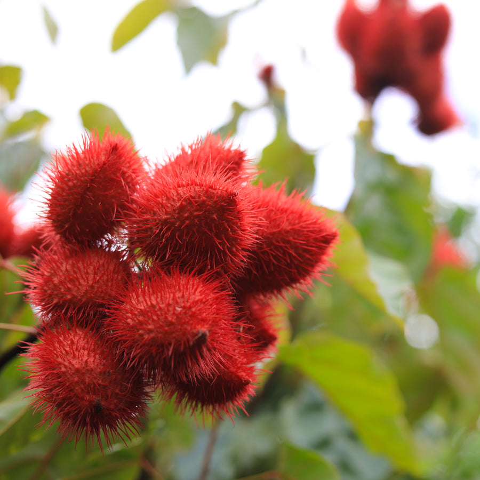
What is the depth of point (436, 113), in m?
1.460
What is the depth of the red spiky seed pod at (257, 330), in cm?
23.1
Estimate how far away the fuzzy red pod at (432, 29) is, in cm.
50.7
